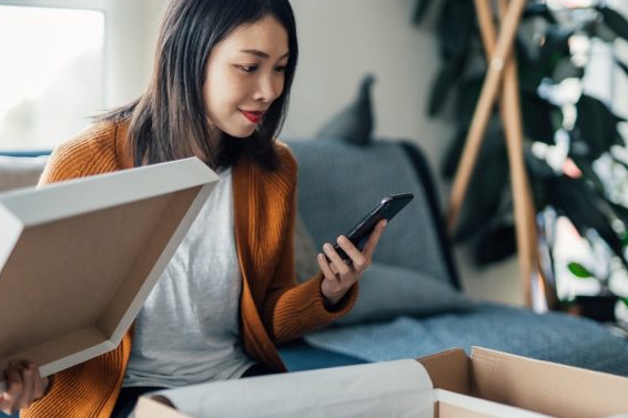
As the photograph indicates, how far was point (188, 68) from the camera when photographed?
1.46 m

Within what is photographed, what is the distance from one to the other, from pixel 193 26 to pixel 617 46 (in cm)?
283

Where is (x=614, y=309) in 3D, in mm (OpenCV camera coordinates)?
(930, 313, 3047)

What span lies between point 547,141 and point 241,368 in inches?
70.8

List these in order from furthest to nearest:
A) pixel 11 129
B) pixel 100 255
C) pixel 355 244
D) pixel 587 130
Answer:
pixel 587 130 → pixel 11 129 → pixel 355 244 → pixel 100 255

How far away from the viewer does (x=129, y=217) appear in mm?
953

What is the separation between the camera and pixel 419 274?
2.48 meters

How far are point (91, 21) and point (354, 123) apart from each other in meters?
0.73

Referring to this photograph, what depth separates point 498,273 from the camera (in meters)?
3.48

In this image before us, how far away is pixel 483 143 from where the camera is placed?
314 centimetres

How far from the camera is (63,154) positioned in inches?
55.1

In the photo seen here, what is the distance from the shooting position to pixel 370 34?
302 centimetres

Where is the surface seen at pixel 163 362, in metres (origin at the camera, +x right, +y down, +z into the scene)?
(-0.22, 0.22, 1.44)

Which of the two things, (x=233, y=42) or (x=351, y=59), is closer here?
(x=233, y=42)

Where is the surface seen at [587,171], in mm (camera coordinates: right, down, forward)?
(814, -112, 2936)

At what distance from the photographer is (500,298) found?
3.50 metres

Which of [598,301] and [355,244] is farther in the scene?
[598,301]

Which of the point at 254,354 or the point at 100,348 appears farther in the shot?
the point at 254,354

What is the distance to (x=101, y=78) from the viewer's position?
2.59 meters

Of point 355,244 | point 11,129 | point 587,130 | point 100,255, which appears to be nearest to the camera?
point 100,255

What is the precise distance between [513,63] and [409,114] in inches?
18.7

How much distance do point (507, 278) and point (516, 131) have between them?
895mm

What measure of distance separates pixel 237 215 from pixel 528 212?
144 cm
